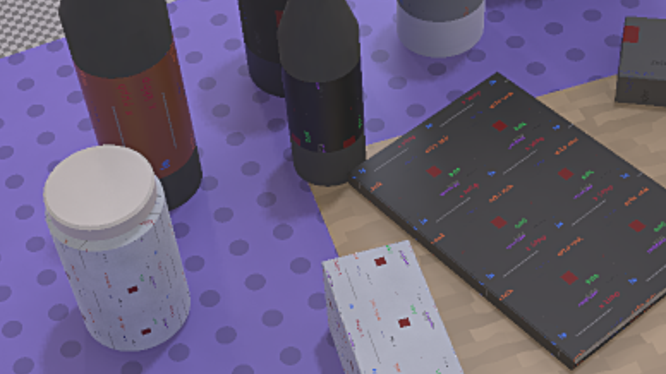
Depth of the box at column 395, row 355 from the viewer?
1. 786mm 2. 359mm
1. 786mm
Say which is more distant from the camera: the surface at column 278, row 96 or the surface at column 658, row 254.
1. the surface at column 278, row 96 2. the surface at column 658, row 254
1. the surface at column 278, row 96
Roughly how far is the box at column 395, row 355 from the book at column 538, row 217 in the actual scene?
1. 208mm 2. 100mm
1. 208mm
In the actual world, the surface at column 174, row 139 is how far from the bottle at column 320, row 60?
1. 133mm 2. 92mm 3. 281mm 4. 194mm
1. 133mm
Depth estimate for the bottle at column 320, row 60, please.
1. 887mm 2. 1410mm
1. 887mm
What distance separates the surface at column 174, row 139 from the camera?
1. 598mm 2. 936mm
2. 936mm
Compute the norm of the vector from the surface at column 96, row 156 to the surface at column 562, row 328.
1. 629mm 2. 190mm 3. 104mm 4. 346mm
4. 346mm
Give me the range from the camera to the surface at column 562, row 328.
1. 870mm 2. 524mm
1. 870mm
